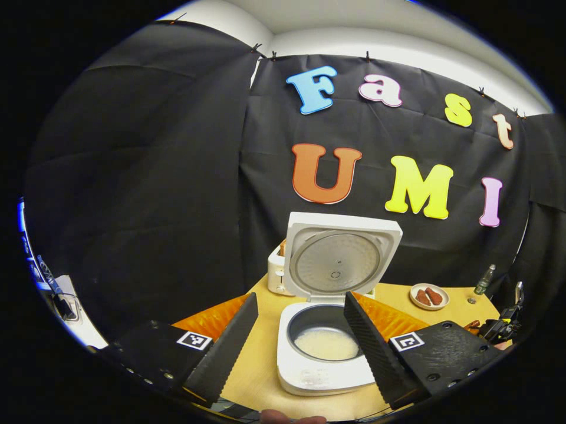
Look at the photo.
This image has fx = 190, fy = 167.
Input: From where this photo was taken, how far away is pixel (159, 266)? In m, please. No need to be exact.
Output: 0.60 m
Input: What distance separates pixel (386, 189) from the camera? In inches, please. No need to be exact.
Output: 29 in
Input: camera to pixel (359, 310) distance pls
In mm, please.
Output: 105 mm
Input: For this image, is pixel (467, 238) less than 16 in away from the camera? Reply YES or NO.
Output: NO
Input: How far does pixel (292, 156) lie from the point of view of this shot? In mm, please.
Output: 817 mm
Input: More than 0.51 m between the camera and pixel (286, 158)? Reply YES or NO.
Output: YES
